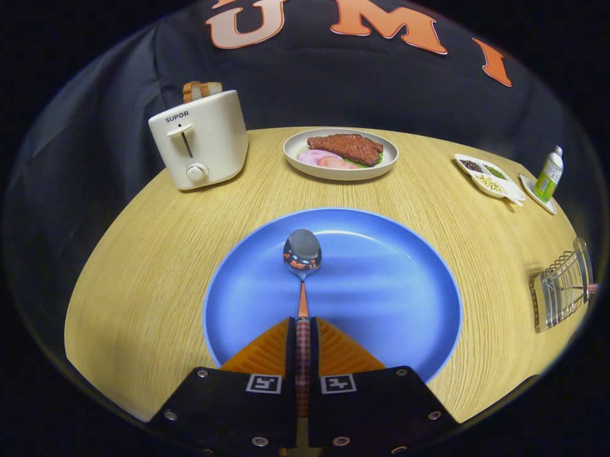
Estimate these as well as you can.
Operator: What's the depth to the spot at (157, 238)?
[A] 387 mm [B] 136 mm [C] 230 mm
Robot: C
Operator: Give me the range from the camera to the spot at (378, 298).
[A] 317 mm [B] 157 mm
Robot: B
Operator: How far into the scene is the spot at (445, 186), counting from the camera?
[A] 2249 mm [B] 281 mm [C] 562 mm [D] 1124 mm
Robot: B
Operator: What's the distance to the spot at (300, 230) from the camera position?
[A] 88 mm [B] 187 mm
Robot: B
Operator: How far away does the spot at (194, 329) sit from the point where this was shot?
[A] 145 mm [B] 216 mm
Robot: A
Operator: What distance is the spot at (391, 297) from the camera at?
[A] 156 mm [B] 295 mm [C] 82 mm [D] 559 mm
Robot: A
Operator: Say the depth of the spot at (162, 348).
[A] 88 mm [B] 259 mm [C] 126 mm [D] 180 mm
Robot: C
Operator: Between the spot at (445, 186) and the spot at (391, 297), what's the distance?
[A] 250 mm [B] 501 mm
Robot: A
